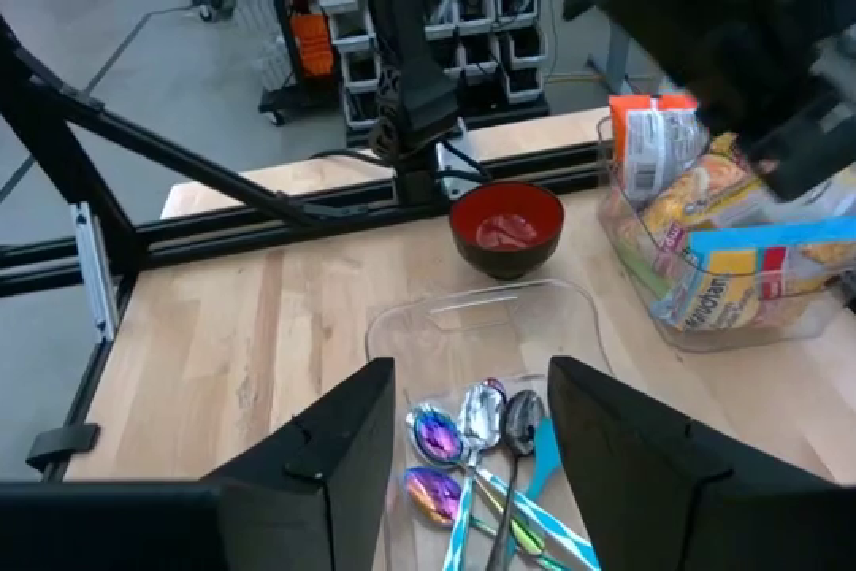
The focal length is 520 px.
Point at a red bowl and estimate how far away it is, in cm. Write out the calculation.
Location: (508, 214)
Opposite edges: (452, 229), (560, 229)
Span in pixels = 560 - 452 = 108 px
True span ~ 10.8 cm
Distance = focal length * true span / span in pixels = 520 * 10.8 / 108 = 52.0 cm
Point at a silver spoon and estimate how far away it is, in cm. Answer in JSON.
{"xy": [525, 410], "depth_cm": 41.1}
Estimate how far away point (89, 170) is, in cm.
53.5
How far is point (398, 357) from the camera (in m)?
0.490
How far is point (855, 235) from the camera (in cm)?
35.4
